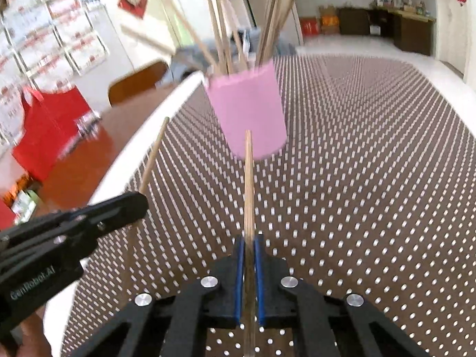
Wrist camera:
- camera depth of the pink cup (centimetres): 19.8
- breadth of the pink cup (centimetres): 7.4
